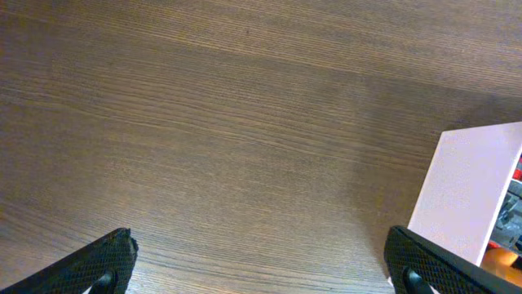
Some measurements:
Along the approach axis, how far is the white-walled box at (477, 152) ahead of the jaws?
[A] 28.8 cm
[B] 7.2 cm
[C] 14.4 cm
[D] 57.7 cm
[C] 14.4 cm
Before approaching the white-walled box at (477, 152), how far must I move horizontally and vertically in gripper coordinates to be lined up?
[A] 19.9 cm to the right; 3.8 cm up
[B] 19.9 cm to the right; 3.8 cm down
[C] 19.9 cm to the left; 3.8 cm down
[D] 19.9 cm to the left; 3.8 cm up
[B] 19.9 cm to the right; 3.8 cm down
